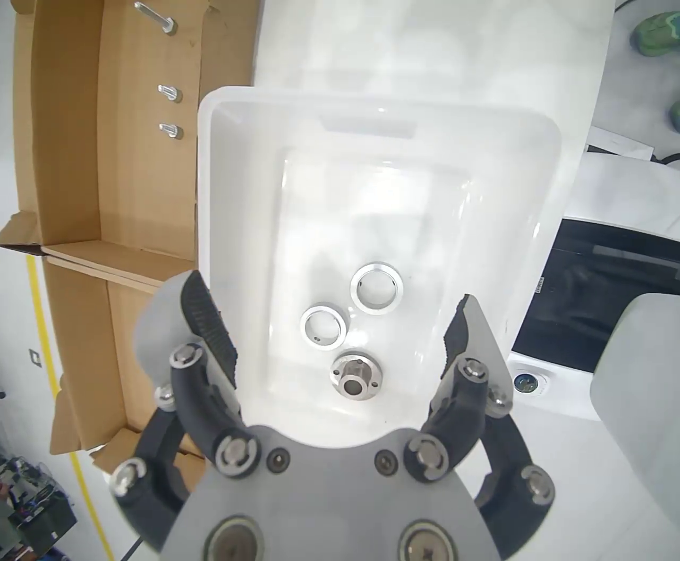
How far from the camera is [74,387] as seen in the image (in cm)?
32.5

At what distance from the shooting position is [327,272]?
256 millimetres

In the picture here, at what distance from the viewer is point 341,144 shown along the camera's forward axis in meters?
0.22

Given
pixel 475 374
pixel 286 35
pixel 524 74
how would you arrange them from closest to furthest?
pixel 475 374, pixel 524 74, pixel 286 35

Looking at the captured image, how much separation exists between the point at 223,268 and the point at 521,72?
0.28 meters

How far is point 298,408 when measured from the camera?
308 millimetres

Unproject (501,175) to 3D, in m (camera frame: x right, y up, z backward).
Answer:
(0.138, 0.088, -0.200)

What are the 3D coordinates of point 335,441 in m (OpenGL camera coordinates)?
(0.005, -0.192, -0.306)

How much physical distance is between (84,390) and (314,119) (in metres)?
0.46

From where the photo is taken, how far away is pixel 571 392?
538mm

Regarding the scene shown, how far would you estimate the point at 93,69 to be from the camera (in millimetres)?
253

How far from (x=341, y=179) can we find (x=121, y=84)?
0.885 feet

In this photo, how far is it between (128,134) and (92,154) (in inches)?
2.34

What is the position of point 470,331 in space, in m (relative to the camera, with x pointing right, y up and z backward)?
(0.051, -0.017, -0.093)

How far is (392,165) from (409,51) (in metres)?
0.09

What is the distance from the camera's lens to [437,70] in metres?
0.19

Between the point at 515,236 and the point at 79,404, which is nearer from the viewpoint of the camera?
the point at 515,236

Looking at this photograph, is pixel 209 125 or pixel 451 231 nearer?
pixel 209 125

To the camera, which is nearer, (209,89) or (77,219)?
(209,89)

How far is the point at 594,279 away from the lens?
461 mm

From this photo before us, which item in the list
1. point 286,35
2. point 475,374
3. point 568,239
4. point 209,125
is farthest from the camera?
point 568,239

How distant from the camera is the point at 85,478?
1871 mm

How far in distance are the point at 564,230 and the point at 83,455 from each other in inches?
120.01
